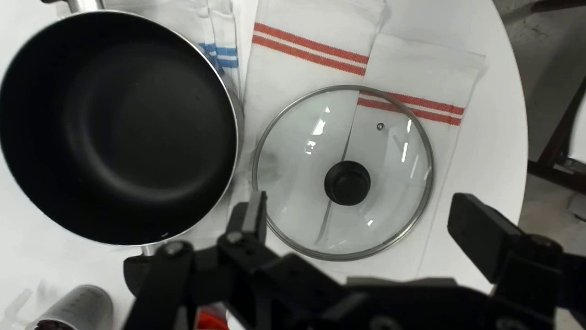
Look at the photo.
Q1. How wide is the black knob at 346,182, so I know how far to open the claw? Use centimetres. No need to be exact. Don't use digits.
A1. six centimetres

